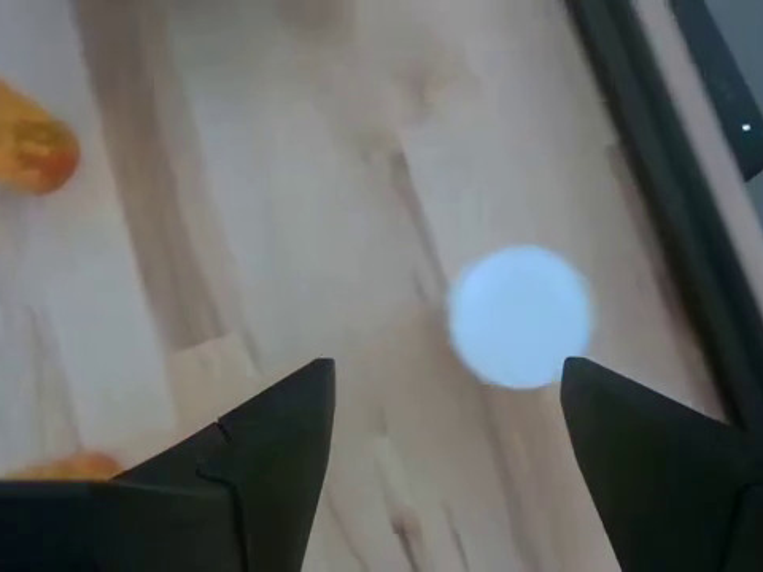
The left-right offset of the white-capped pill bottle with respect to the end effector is 2.6 cm to the right.
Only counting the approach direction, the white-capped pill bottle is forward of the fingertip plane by 5.3 cm.
